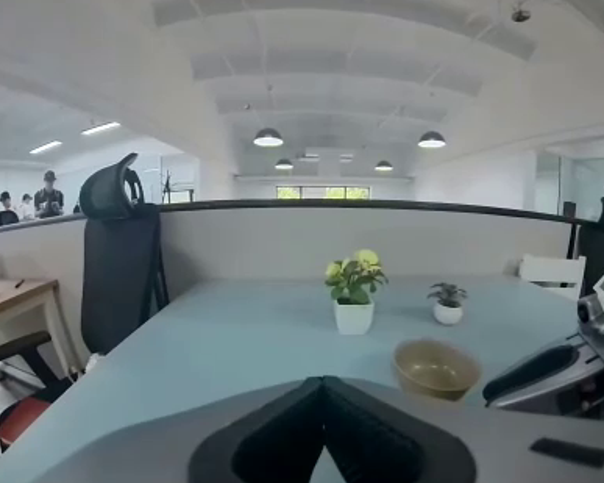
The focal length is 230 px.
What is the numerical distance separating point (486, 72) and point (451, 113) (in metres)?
1.21

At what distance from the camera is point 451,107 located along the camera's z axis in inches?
148.39

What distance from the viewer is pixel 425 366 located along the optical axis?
28.7cm

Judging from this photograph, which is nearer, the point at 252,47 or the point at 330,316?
the point at 330,316

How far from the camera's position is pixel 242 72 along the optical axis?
140.14 inches

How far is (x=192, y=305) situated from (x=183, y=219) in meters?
0.31

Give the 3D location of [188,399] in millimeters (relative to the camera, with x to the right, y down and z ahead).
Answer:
(-152, 203, 255)

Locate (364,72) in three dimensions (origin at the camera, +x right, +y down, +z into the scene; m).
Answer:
(0.999, -2.838, 3.406)

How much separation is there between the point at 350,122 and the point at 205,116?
2.98m

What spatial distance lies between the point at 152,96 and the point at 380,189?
493.6 cm

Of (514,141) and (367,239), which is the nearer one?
(367,239)

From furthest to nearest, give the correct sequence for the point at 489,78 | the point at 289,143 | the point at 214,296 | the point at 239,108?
the point at 289,143 → the point at 239,108 → the point at 489,78 → the point at 214,296

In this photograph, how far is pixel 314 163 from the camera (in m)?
5.60

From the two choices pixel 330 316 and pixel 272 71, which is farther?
pixel 272 71

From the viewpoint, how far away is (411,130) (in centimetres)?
459.4

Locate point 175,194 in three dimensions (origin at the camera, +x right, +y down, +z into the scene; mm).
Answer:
(-2634, -992, 4598)

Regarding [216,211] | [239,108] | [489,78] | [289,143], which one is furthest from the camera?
[289,143]

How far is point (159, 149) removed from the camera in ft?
13.88

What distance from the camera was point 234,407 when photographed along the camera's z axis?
7.6 centimetres

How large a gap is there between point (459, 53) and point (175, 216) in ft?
14.20

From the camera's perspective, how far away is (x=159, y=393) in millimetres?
260

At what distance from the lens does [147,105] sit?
2.70 meters

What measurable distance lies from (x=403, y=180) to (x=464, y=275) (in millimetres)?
5296
